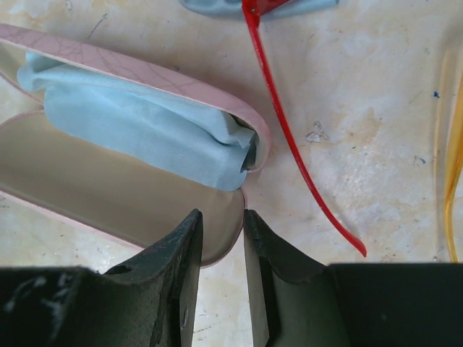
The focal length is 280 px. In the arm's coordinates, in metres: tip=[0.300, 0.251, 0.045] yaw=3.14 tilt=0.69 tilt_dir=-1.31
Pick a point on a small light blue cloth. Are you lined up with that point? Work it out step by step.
Small light blue cloth: pixel (185, 137)
Spot straight below the gripper: (230, 204)
Error right in the image ~ -0.023 m
Error up in the image ~ 0.039 m
Image right, in the arm's axes = (cos(yaw), sin(yaw)) = (cos(3.14), sin(3.14)) = (-1.000, 0.002)
Image up, in the arm's axes = (-sin(yaw), cos(yaw)) = (-0.002, -1.000)
Move = error right * image right + error up * image up = -0.023 * (-1.000, 0.002) + 0.039 * (-0.002, -1.000) = (0.023, -0.039) m
Target = tip + move = (0.300, 0.251) + (0.023, -0.039) = (0.323, 0.212) m
Length of the move = sqrt(0.023**2 + (-0.039)**2) = 0.045 m
Lined up (within 0.02 m)? 0.045 >= 0.02, so no
